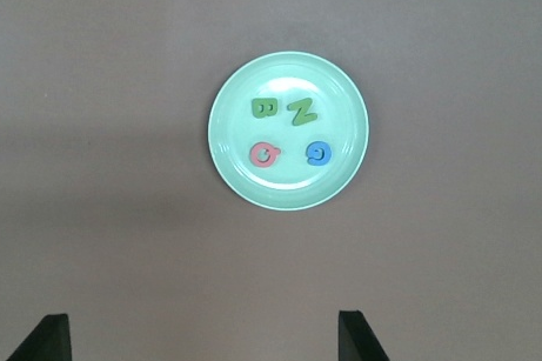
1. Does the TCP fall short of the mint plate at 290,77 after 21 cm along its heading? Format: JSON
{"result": true}
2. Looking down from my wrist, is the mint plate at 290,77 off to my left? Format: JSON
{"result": false}
